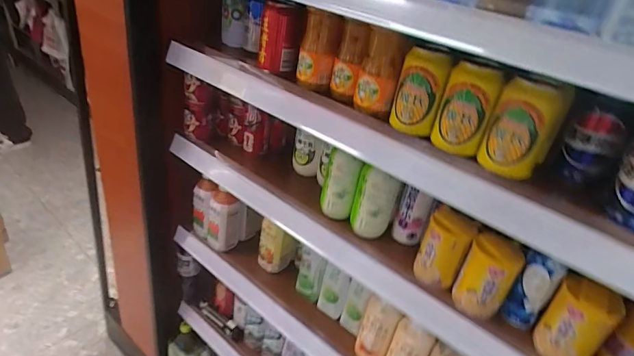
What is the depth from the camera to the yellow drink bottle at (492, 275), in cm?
55.0
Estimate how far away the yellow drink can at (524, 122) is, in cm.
46.5
